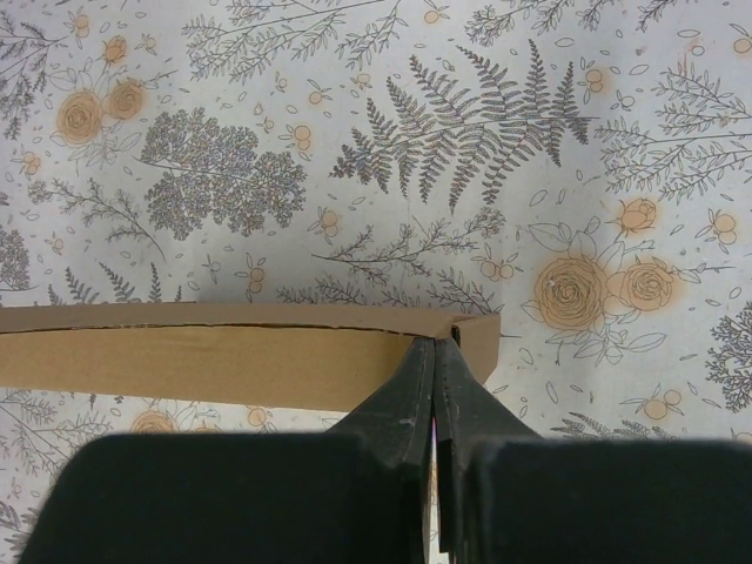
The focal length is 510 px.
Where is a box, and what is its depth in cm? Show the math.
Location: (279, 355)
Opposite edges: (215, 401), (218, 304)
Size in pixels = sqrt((218 - 215)^2 + (401 - 304)^2) = 97 px
Physical size: about 3.7 cm
Depth = focal length * physical size / size in pixels = 510 * 3.7 / 97 = 19.5 cm
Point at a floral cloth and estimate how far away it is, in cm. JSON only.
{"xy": [629, 170], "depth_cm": 28.3}
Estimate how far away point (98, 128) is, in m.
0.362
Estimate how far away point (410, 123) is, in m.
0.312
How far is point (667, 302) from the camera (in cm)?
27.6
